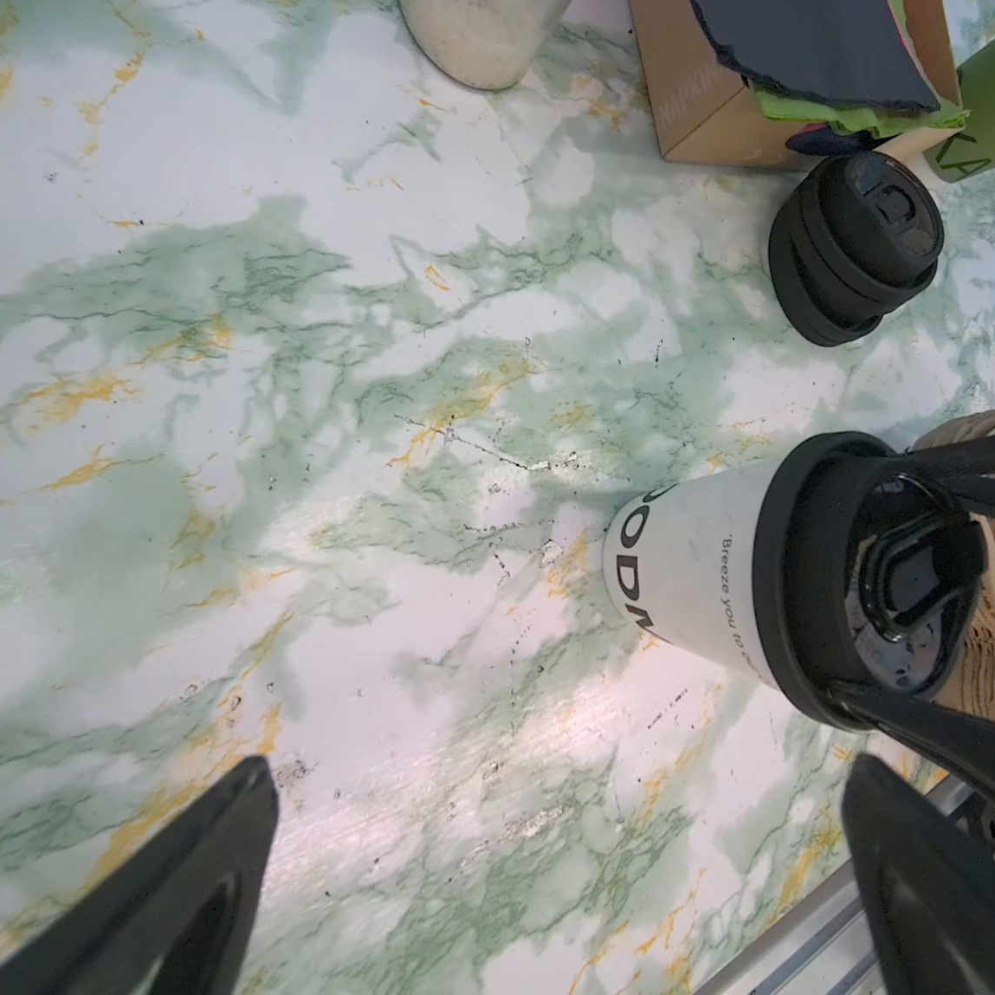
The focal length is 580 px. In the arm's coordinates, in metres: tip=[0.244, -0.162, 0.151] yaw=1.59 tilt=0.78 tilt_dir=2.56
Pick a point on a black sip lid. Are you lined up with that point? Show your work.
Black sip lid: pixel (858, 223)
Where the gripper would land if lowered straight down: (362, 655)
Offset right in the image ≈ 0.228 m
Offset up in the image ≈ 0.191 m
Image right, in the arm's axes = (cos(yaw), sin(yaw)) = (cos(1.59), sin(1.59)) = (-0.019, 1.000)
Image up, in the arm's axes = (-sin(yaw), cos(yaw)) = (-1.000, -0.019)
Move = offset right * image right + offset up * image up = 0.228 * (-0.019, 1.000) + 0.191 * (-1.000, -0.019) = (-0.195, 0.224) m
Target = tip + move = (0.244, -0.162) + (-0.195, 0.224) = (0.049, 0.062) m
Distance to move = sqrt((-0.195)^2 + 0.224^2) = 0.297 m
Lined up (within 0.02 m)? 0.297 >= 0.02, so no
